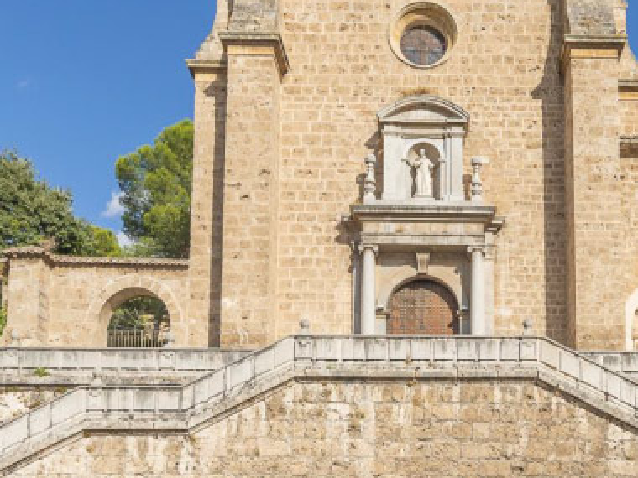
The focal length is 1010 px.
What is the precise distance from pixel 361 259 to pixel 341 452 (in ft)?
26.1

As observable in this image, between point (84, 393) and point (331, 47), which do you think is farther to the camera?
point (331, 47)

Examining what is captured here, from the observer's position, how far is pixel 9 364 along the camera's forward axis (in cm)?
1961

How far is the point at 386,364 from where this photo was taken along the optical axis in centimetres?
1612

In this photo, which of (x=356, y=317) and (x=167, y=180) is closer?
(x=356, y=317)

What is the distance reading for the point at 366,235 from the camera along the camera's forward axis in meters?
23.1

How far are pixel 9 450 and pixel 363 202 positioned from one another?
10.0 meters

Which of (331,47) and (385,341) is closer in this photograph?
(385,341)

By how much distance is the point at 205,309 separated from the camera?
23886 millimetres

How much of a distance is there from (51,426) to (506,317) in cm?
1107

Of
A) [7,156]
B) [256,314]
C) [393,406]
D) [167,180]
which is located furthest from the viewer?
[167,180]

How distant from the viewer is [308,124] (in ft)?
80.7

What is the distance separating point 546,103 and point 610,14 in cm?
260

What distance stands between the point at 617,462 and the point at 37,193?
78.3 ft

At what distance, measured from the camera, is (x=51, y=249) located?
85.6ft

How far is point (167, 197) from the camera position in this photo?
45.8 m

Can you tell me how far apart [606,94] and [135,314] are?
56.0 ft

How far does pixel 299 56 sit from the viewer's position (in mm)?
24926

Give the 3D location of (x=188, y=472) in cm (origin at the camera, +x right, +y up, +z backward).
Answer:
(-194, -355, -1585)

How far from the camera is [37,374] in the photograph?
767 inches

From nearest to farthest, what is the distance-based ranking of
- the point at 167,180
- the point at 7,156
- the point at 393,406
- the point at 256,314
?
1. the point at 393,406
2. the point at 256,314
3. the point at 7,156
4. the point at 167,180

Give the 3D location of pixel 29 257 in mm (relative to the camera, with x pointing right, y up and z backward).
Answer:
(-6867, -429, -25442)

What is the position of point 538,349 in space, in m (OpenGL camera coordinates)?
(3.51, -1.77, -15.89)
